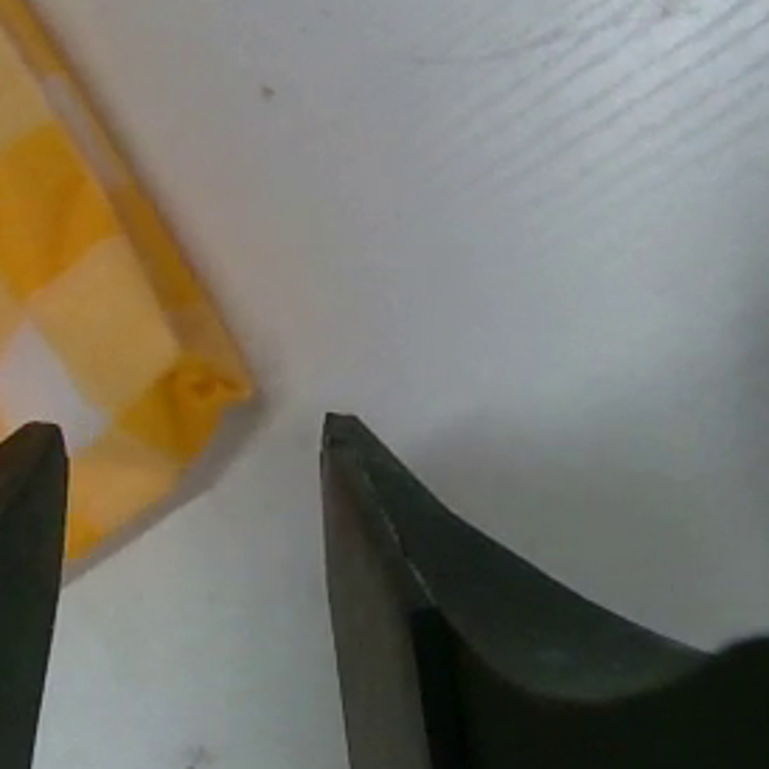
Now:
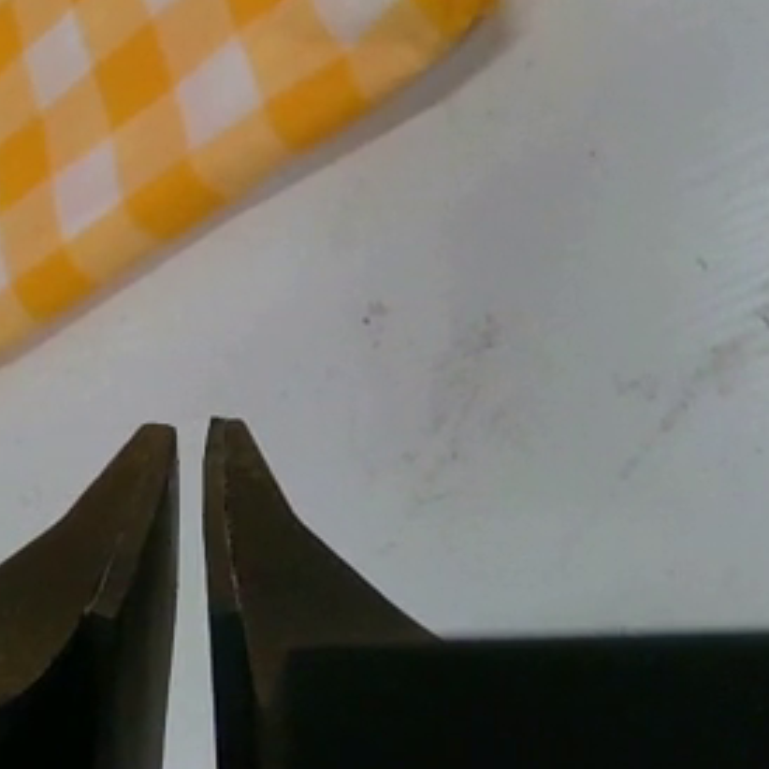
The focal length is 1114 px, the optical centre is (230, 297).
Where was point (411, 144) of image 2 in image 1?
[180, 552]
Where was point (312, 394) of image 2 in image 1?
out of view
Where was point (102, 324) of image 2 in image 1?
out of view
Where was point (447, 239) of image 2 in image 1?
[260, 673]
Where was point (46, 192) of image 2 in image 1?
out of view
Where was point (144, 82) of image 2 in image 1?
out of view
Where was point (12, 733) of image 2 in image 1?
on the gripper
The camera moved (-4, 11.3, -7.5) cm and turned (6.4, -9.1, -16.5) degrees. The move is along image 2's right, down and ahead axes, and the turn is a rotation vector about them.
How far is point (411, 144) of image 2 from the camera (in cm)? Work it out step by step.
In image 1: (180, 552)
Lens distortion: small
Corrected for the turn = (180, 552) rotated by (-6.4, 9.1, 16.5) degrees = (265, 685)
Shift in y = 685 - 144 = 541 px
Pixels from centre = 685 - 297 = 388 px
Depth = (focal length · move down - pixels from centre · move ahead) / shift = (1114 · 11.3 - 388 · (-7.5)) / 541 = (12588.2 - (-2910)) / 541 = 15498.2 / 541 = 28.6 cm
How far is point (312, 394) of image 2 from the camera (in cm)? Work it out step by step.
In image 1: out of view, so can't triangulate
Depth by eye ≈ 29.5 cm
